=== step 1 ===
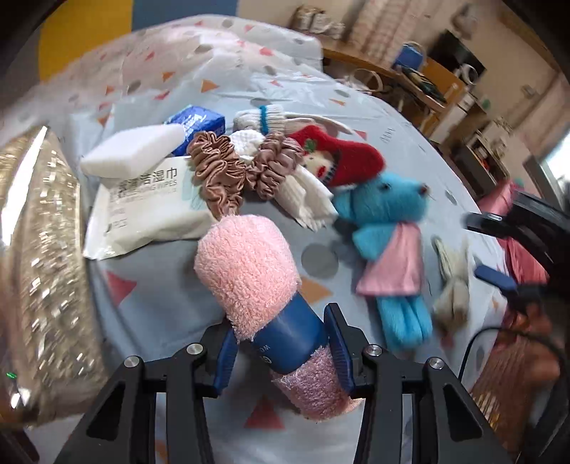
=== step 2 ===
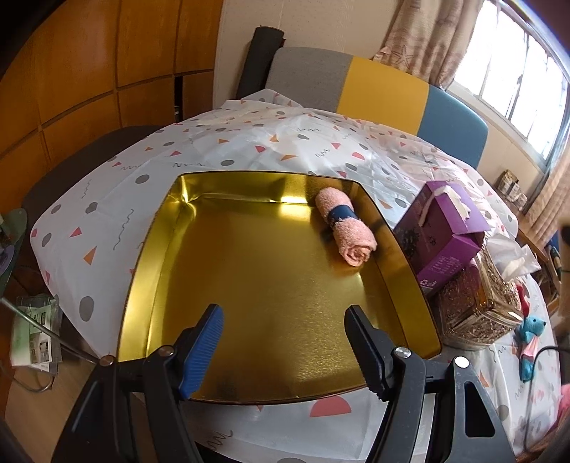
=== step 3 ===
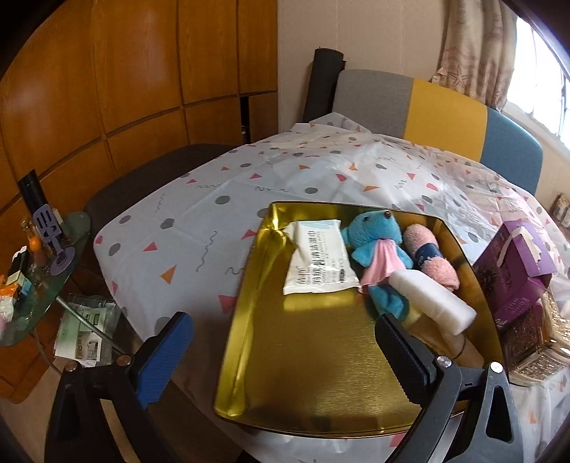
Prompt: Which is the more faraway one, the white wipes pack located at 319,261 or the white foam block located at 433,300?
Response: white wipes pack

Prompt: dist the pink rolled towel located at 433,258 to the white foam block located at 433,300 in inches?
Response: 4.1

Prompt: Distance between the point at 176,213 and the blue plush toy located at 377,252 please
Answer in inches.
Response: 14.3

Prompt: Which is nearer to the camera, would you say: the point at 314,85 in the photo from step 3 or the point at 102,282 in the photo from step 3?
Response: point at 102,282 in the photo from step 3

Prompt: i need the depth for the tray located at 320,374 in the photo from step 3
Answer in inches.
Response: 7.3

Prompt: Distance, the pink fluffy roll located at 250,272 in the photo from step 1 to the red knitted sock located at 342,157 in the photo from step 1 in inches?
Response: 5.2

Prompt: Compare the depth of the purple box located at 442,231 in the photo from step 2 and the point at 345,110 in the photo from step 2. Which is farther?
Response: point at 345,110 in the photo from step 2

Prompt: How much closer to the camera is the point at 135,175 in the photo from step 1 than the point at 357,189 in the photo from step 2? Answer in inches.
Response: 8.2

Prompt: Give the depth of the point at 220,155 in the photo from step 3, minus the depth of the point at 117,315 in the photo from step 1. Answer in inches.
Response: 20.9

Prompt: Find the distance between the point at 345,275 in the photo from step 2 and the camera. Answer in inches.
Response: 10.3

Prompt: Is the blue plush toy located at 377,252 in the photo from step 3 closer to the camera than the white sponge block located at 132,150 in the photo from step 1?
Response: no

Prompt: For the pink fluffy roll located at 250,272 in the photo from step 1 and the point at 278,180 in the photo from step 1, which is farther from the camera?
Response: point at 278,180 in the photo from step 1

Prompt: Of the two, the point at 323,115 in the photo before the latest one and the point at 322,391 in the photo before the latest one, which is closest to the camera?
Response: point at 322,391 in the photo before the latest one

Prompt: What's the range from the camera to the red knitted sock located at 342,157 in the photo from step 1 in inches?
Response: 6.8

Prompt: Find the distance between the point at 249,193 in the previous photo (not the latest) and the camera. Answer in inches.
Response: 13.0

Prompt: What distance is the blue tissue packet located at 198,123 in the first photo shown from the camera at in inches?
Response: 6.8

